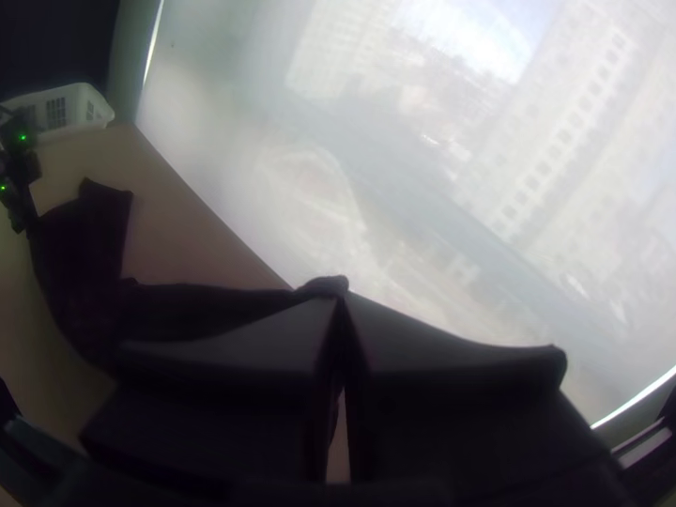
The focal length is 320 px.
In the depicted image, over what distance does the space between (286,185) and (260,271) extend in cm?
30.3

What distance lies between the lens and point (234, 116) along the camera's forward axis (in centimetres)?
81.0

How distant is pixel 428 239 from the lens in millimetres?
671

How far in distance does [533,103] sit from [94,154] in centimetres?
94.3

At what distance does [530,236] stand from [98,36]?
77.07 inches

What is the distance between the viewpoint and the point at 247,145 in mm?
830

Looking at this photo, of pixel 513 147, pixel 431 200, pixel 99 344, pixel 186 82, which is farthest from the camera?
pixel 186 82

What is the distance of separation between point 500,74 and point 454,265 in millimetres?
398

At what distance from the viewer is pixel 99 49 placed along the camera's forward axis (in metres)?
1.063

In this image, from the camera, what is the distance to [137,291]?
1.449 ft

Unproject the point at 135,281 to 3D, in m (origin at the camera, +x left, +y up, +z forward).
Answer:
(0.332, -0.055, 0.457)

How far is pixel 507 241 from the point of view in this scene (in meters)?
0.576

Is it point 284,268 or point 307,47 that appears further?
point 284,268

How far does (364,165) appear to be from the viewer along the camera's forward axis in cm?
67.3

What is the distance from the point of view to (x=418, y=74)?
51.8cm

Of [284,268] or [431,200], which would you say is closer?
[431,200]

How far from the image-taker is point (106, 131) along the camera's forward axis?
0.659m

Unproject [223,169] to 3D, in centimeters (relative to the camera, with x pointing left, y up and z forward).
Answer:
(35.0, 25.0, 91.9)

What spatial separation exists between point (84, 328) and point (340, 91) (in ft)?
2.142

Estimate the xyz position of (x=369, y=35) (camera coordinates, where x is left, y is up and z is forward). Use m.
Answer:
(-0.062, 0.426, 0.527)

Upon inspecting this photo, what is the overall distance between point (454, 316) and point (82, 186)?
88.4 cm

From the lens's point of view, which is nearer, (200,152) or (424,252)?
(424,252)

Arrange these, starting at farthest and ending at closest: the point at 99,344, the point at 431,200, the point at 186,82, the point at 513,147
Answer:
the point at 186,82 → the point at 431,200 → the point at 513,147 → the point at 99,344
